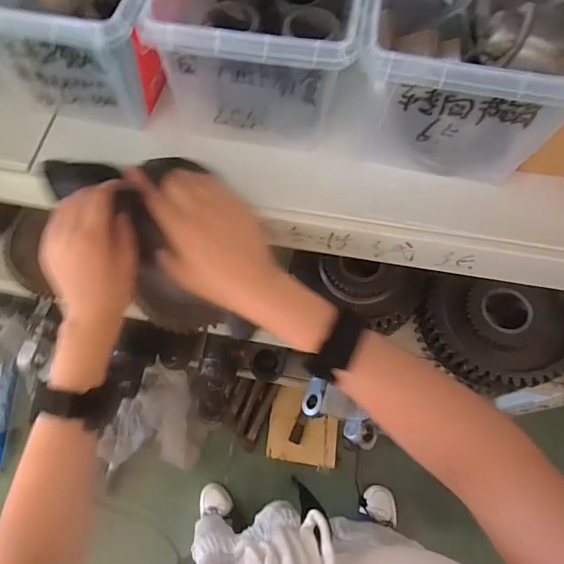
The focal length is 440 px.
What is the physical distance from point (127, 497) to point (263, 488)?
389 millimetres

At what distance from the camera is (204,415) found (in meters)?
1.291

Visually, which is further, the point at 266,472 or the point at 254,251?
the point at 266,472

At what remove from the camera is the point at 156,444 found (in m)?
1.230

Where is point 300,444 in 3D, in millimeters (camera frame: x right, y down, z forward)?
(46, 482, 1315)

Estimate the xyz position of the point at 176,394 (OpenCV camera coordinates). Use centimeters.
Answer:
(-31.5, 33.4, 127.2)

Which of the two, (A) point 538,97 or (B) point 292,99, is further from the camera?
(B) point 292,99

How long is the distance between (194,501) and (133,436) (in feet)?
0.824

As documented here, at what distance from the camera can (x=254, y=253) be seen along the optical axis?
0.361 metres

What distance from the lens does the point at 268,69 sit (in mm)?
340

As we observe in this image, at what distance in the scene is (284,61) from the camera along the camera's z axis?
1.033 feet

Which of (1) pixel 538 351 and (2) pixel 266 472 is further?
(2) pixel 266 472

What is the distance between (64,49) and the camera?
0.345 meters

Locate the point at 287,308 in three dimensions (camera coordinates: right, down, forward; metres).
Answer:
(0.002, 0.022, 0.352)

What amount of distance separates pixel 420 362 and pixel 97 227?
27.6 centimetres

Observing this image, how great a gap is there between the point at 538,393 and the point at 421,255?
20.71 inches

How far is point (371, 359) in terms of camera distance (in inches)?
14.04

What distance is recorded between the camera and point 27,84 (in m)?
0.394

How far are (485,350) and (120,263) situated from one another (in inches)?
20.65

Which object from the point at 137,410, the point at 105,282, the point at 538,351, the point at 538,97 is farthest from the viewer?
the point at 137,410

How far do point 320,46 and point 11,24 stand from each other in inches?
9.51

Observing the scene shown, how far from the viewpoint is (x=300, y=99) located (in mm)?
363

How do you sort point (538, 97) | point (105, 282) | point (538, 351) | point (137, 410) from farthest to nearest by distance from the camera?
point (137, 410)
point (538, 351)
point (105, 282)
point (538, 97)
